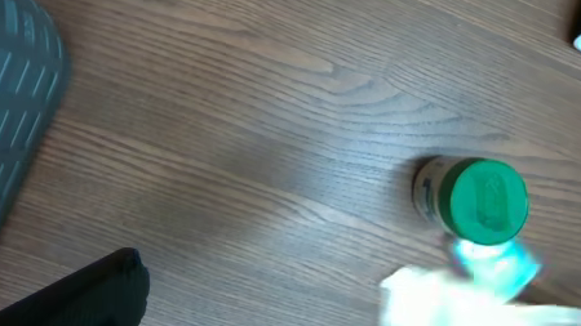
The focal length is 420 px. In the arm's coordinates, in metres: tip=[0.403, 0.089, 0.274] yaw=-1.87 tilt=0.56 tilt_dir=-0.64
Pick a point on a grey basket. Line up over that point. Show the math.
Grey basket: at (1, 53)
Spot straight below the gripper: (284, 186)
Error right in the image ≈ -0.159 m
Error up in the image ≈ 0.080 m
Image right, in the arm's axes = (cos(yaw), sin(yaw)) = (cos(-1.87), sin(-1.87)) = (-0.295, -0.956)
Image up, in the arm's axes = (-sin(yaw), cos(yaw)) = (0.956, -0.295)
Move = error right × image right + error up × image up = -0.159 × (-0.295, -0.956) + 0.080 × (0.956, -0.295) = (0.123, 0.128) m
New position = tip + move = (0.403, 0.089) + (0.123, 0.128) = (0.526, 0.217) m
Length of the move = √(0.123² + 0.128²) = 0.178 m
Already lined up (within 0.02 m)? 0.178 ≥ 0.02, so no
